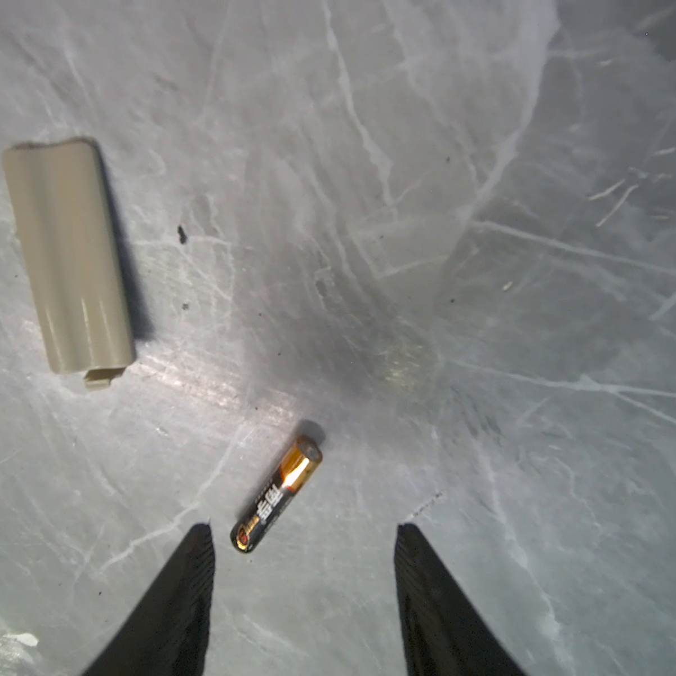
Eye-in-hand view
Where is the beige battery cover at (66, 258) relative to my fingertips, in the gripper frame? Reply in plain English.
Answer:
The TCP reaches the beige battery cover at (66, 258) after a tool-frame translation of 2.5 inches left, 2.2 inches up and 1.5 inches forward.
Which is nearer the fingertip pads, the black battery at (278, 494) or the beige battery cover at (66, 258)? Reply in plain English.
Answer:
Of the black battery at (278, 494) and the beige battery cover at (66, 258), the one closer to the gripper's fingertips is the black battery.
